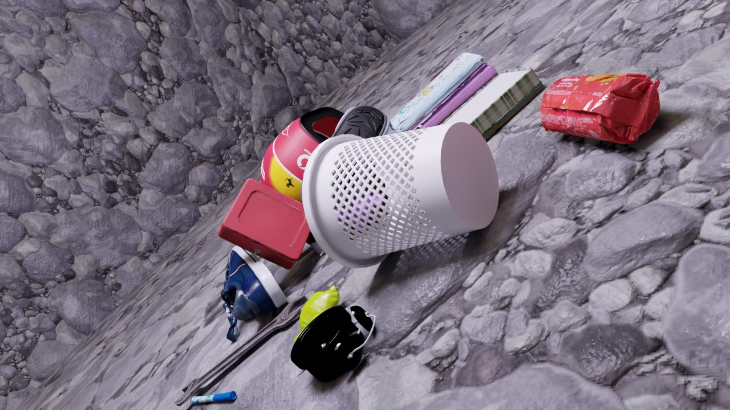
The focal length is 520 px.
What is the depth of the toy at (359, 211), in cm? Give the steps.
Edges: (334, 206), (385, 206)
Physical size parallel to the image plane ≈ 9.2 cm
Size in pixels = 385 − 334 = 51 px
Distance from the camera = focal length × physical size ÷ size in pixels = 520 × 9.2 ÷ 51 = 93.8 cm
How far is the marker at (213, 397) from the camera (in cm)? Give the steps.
Edges: (190, 401), (236, 395)
Physical size parallel to the image plane ≈ 7.2 cm
Size in pixels = √((236 − 190)² + (401 − 395)²) = 46 px
Distance from the camera = focal length × physical size ÷ size in pixels = 520 × 7.2 ÷ 46 = 81.4 cm
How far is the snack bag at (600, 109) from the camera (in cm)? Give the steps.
Edges: (540, 107), (660, 107)
Physical size parallel to the image plane ≈ 14.3 cm
Size in pixels = 660 − 540 = 120 px
Distance from the camera = focal length × physical size ÷ size in pixels = 520 × 14.3 ÷ 120 = 62.0 cm
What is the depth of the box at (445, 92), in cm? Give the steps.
Edges: (397, 131), (484, 57)
Physical size parallel to the image plane ≈ 21.9 cm
Size in pixels = √((484 − 397)² + (131 − 57)²) = 114 px
Distance from the camera = focal length × physical size ÷ size in pixels = 520 × 21.9 ÷ 114 = 99.9 cm
